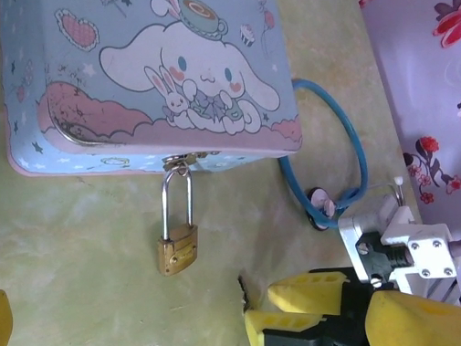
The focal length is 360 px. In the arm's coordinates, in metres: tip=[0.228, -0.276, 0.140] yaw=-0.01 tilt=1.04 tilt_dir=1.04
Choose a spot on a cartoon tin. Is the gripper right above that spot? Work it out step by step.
Cartoon tin: at (147, 56)
Going straight down, the gripper lands at: (32, 289)
Offset right in the picture: about 0.013 m
Offset up in the picture: about 0.107 m
Picture right, in the arm's axes = (cos(yaw), sin(yaw)) = (cos(-0.01), sin(-0.01)) = (1.000, -0.010)
Picture up, in the arm's axes = (-sin(yaw), cos(yaw)) = (0.010, 1.000)
Move = offset right * picture right + offset up * picture up = 0.013 * (1.000, -0.010) + 0.107 * (0.010, 1.000) = (0.014, 0.107) m
Target = tip + move = (0.228, -0.276) + (0.014, 0.107) = (0.242, -0.169) m
Length of the move = sqrt(0.014^2 + 0.107^2) = 0.108 m
Lined up (within 0.02 m)? 0.108 >= 0.02, so no
